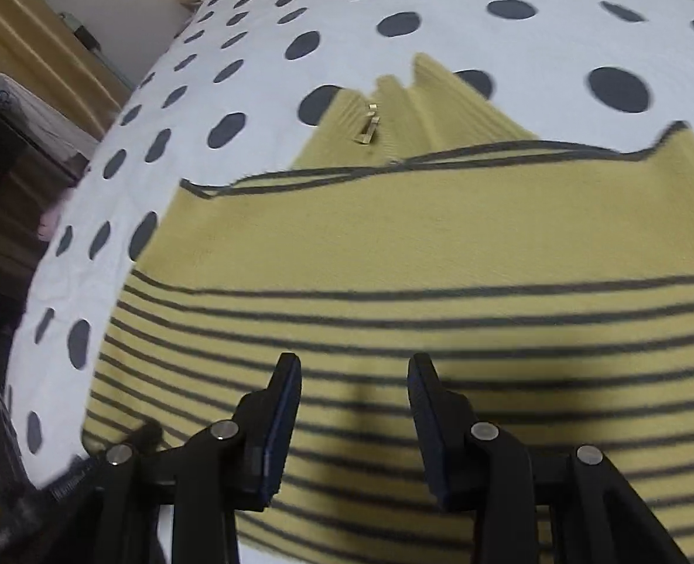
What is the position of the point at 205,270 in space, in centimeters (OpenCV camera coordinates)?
(-11.4, -0.9, 27.6)

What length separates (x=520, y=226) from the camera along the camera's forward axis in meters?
0.193

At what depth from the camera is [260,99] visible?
39.5cm

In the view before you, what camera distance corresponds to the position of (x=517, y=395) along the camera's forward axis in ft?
0.522

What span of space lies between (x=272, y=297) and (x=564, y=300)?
7.08 inches

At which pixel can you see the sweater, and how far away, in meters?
(445, 259), 0.201 meters

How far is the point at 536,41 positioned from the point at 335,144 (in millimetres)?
227

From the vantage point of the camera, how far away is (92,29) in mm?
1218

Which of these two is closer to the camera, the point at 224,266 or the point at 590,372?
the point at 590,372

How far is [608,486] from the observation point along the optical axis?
55mm

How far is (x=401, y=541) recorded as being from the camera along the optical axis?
148 millimetres

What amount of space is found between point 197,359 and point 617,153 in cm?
33.3

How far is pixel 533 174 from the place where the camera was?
198 millimetres

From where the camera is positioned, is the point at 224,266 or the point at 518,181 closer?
the point at 518,181

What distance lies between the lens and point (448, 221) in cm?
21.0

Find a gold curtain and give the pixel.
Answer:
[35,7]

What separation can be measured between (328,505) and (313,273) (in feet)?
0.464

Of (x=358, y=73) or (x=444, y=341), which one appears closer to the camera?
(x=444, y=341)

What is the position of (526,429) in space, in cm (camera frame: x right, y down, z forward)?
(8.7, 7.3, 15.0)
